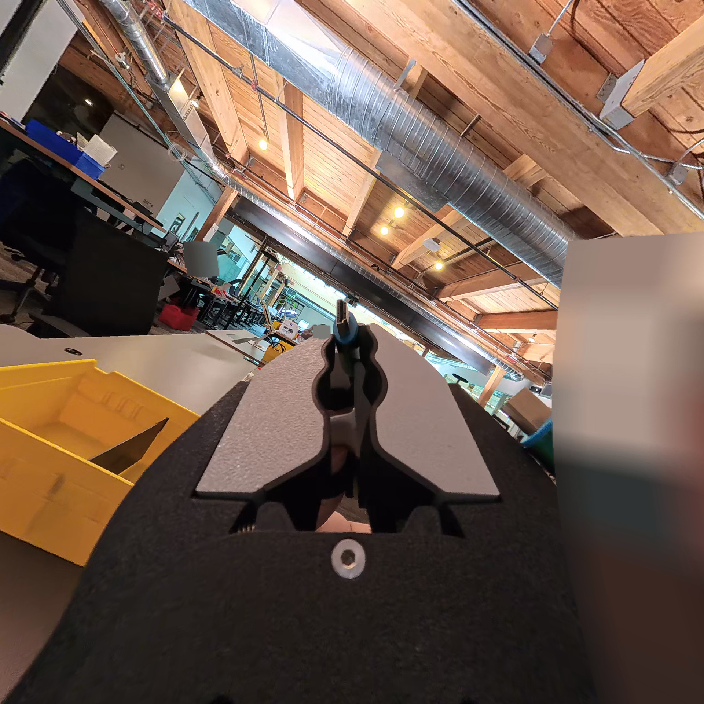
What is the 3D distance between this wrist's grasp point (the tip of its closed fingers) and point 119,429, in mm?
499

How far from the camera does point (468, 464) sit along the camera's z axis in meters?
0.070

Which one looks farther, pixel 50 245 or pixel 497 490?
pixel 50 245

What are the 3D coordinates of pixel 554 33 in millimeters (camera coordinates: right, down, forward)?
(1258, -1980, 1835)

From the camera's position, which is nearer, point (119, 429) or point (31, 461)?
point (31, 461)

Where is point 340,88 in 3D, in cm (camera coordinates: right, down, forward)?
(-7.9, -185.1, 207.5)

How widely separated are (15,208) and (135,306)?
5.192 ft

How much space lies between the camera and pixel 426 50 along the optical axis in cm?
182.9

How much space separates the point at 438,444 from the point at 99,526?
0.367 meters

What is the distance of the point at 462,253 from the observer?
4.776m

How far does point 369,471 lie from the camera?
78 mm

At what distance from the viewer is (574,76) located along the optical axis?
1.896 metres

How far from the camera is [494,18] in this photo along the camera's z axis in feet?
5.906

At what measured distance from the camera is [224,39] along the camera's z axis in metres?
3.454

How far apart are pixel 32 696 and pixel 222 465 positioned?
3.7 cm

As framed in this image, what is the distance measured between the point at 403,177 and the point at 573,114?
118.0 cm

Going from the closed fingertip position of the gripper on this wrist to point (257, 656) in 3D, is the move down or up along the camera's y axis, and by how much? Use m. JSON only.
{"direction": "down", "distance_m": 0.049}

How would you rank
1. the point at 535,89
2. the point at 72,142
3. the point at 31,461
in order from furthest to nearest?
1. the point at 535,89
2. the point at 72,142
3. the point at 31,461

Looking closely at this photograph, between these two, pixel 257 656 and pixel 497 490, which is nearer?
pixel 257 656

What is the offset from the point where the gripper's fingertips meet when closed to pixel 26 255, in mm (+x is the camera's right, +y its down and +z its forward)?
(-2296, -673, 1939)

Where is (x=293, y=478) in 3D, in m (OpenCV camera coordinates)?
(-0.013, 0.028, 0.066)

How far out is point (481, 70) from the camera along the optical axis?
1.795 m

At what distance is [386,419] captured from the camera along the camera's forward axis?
81 mm

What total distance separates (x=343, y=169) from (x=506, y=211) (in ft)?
10.289

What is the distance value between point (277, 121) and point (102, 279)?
442.1cm

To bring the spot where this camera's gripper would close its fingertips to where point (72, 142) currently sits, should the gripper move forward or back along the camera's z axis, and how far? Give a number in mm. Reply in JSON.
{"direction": "forward", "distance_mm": 1576}

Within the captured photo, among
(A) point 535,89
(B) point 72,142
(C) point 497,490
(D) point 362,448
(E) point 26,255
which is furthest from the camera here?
(E) point 26,255
